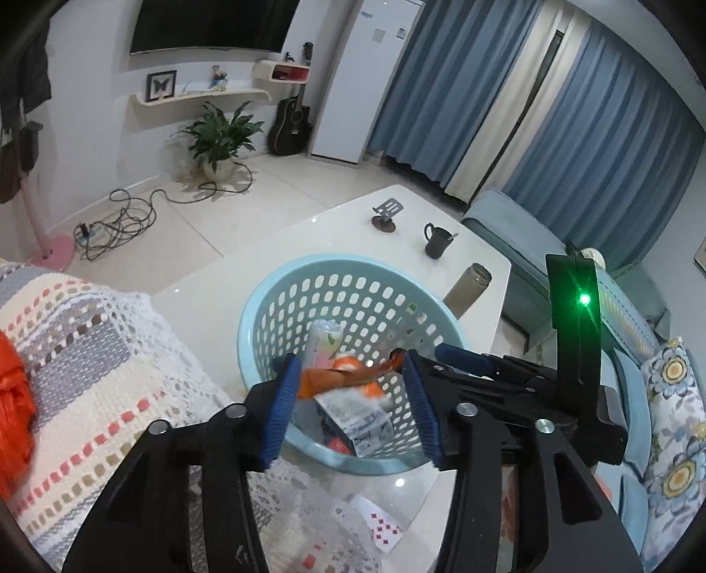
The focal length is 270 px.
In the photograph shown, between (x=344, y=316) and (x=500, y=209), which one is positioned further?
(x=500, y=209)

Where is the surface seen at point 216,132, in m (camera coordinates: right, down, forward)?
(-0.773, -0.910, 1.213)

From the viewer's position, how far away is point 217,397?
0.447 feet

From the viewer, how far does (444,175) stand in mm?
2249

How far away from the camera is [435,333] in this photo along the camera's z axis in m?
0.364

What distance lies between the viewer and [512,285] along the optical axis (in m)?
1.304

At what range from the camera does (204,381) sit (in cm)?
13.8

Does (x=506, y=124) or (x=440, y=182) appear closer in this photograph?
(x=506, y=124)

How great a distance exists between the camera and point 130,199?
3.862 ft

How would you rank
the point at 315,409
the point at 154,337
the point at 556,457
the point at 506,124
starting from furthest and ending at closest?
1. the point at 506,124
2. the point at 315,409
3. the point at 154,337
4. the point at 556,457

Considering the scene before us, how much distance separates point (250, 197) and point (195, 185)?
406mm

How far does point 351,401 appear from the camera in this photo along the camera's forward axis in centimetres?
30.5

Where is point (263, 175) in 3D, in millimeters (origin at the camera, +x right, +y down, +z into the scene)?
(-644, -837, 1761)

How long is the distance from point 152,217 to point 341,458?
1.554m

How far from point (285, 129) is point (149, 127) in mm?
1145

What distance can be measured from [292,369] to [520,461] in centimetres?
9.4

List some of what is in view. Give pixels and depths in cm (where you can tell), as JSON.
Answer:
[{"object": "orange snack wrapper", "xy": [335, 376]}, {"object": "striped knit cover", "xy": [88, 375]}, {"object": "orange plastic bag", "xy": [13, 396]}, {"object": "light blue perforated basket", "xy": [264, 308], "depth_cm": 28.9}]

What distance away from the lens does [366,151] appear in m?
2.468
